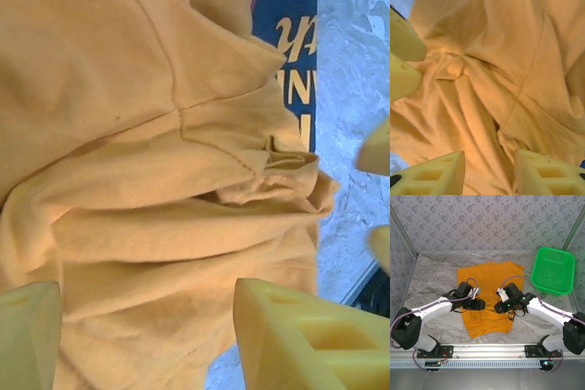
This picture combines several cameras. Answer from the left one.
From where the fingers are now, what move reaches the dark printed emblem near (290,32)? Give all three directions. Report lengths in inches. Answer: 3.6 in right, 1.6 in up and 7.3 in forward.
